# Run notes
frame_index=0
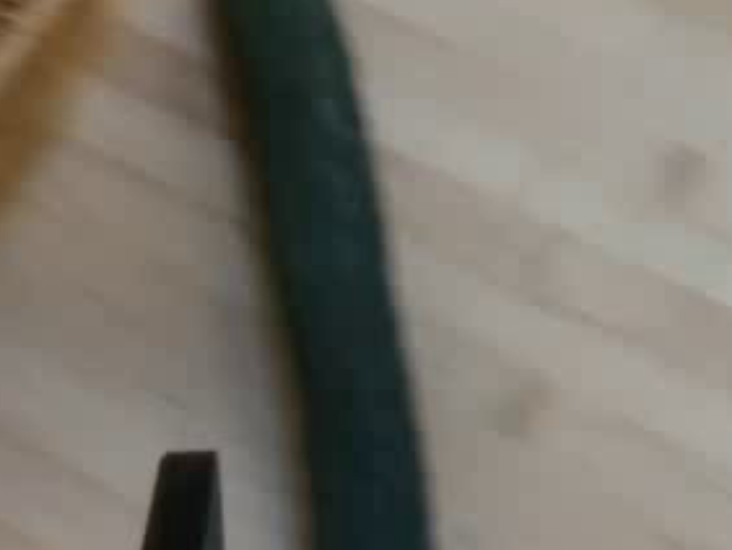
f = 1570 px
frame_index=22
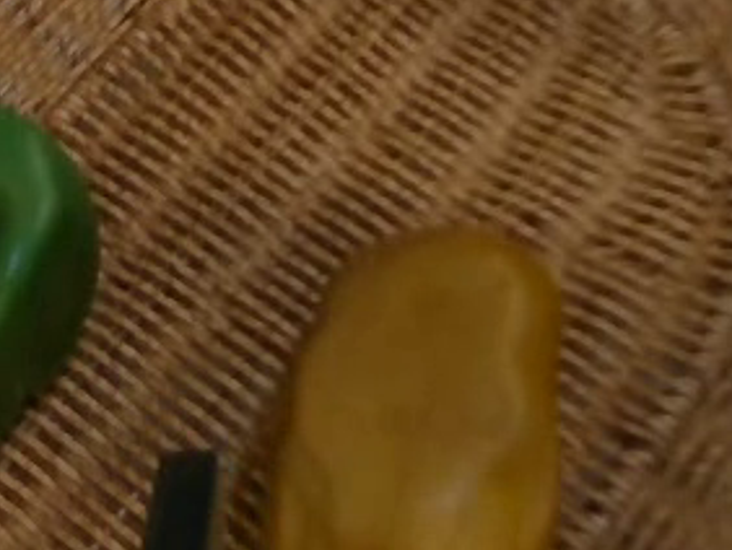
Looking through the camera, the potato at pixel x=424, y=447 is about 29.9 cm away.
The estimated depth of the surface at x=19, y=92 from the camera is 39.9 cm.
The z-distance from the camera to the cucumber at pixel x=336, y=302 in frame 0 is 44.2 cm.
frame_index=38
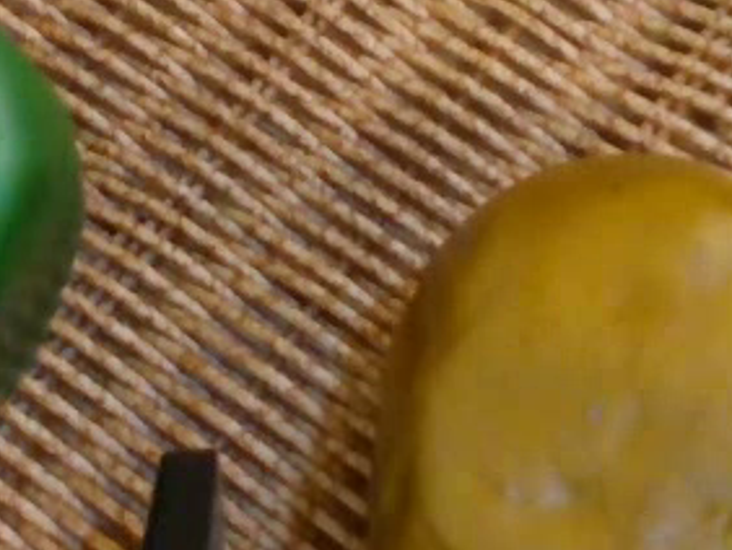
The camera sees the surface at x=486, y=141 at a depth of 26.0 cm.
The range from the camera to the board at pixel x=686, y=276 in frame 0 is 48.1 cm.
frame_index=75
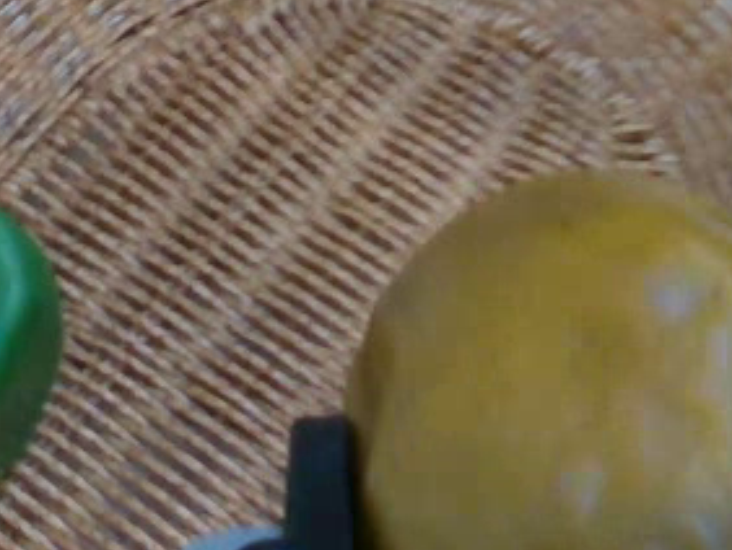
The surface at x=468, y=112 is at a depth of 40.3 cm.
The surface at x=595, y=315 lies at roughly 15.7 cm from the camera.
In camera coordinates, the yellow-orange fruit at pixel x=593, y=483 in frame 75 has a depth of 14.8 cm.
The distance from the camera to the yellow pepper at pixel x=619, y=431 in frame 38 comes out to 19.0 cm.
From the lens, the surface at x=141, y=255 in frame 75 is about 38.1 cm away.
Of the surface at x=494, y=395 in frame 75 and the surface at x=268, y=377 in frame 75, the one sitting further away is the surface at x=268, y=377 in frame 75.
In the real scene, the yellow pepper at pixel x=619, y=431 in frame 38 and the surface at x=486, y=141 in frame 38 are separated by 8.1 cm, point to point.
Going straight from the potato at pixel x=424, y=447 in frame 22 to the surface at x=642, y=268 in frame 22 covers 9.9 cm.
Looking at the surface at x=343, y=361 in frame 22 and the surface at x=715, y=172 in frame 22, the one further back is the surface at x=715, y=172 in frame 22.
